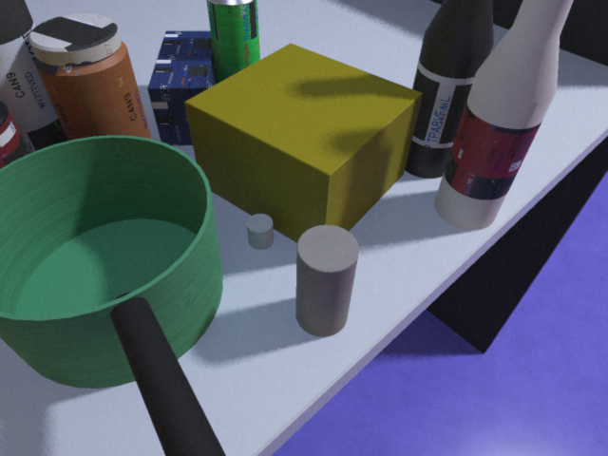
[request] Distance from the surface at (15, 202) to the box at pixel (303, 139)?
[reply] approximately 0.228m
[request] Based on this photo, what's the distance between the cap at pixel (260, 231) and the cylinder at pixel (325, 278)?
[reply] approximately 0.114m
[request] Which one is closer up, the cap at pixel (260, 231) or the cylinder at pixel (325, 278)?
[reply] the cylinder
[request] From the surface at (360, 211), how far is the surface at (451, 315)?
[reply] approximately 0.899m
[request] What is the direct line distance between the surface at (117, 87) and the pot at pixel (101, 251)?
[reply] approximately 0.140m
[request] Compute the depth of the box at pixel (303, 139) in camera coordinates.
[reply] approximately 0.358m
